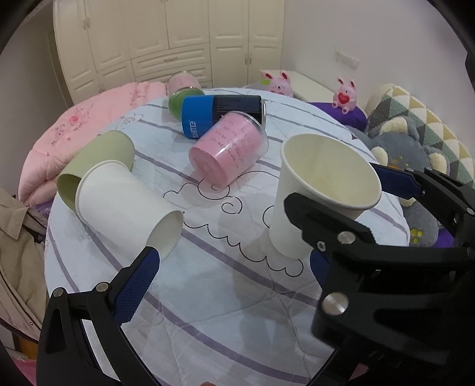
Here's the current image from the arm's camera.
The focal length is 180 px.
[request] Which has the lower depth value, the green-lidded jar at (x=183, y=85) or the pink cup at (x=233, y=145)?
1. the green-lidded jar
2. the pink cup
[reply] 2
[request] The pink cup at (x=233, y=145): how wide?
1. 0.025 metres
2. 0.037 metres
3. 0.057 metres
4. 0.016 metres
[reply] 3
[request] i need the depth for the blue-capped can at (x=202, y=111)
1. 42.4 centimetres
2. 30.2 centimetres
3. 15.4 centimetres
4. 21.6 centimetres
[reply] 4
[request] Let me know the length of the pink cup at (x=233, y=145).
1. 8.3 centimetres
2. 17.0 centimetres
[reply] 1
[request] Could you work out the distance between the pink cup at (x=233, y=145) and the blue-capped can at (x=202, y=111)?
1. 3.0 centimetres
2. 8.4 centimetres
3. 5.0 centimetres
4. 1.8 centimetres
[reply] 2
